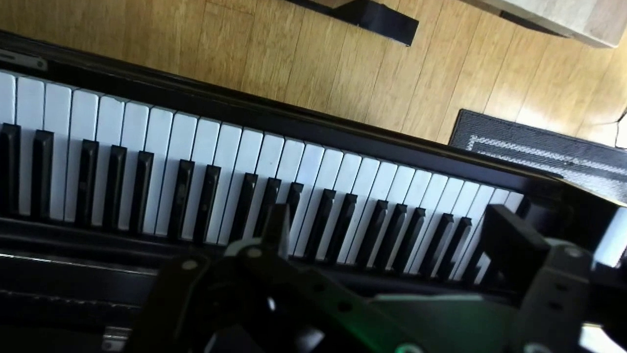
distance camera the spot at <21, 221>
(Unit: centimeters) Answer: 37.5 cm
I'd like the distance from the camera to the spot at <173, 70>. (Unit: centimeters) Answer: 106.8 cm
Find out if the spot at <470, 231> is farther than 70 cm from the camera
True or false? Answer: false
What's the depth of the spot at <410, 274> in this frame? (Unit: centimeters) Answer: 49.4 cm
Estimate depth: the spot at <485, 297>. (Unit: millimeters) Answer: 500 mm
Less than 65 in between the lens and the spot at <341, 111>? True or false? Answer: true
